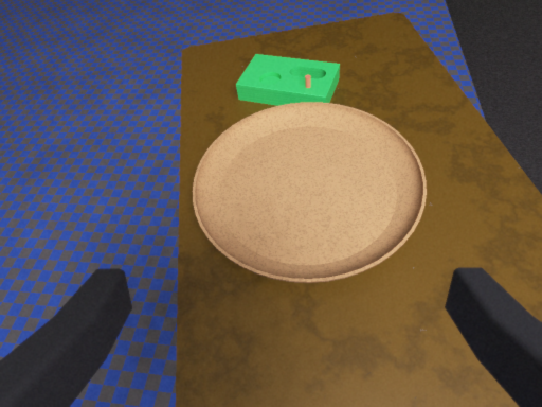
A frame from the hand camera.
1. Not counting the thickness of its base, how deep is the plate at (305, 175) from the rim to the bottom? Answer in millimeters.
Approximately 16 mm
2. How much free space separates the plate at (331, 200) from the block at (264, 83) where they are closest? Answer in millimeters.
Approximately 8 mm
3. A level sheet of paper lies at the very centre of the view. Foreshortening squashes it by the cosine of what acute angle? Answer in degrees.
Approximately 37°
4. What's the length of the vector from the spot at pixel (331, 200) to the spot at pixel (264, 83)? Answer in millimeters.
Approximately 188 mm
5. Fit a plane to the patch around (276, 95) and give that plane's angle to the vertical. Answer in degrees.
Approximately 1°
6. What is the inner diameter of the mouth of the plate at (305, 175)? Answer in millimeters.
Approximately 211 mm
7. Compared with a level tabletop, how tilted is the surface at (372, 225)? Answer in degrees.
Approximately 0°
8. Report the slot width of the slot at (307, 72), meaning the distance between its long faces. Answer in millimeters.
Approximately 21 mm
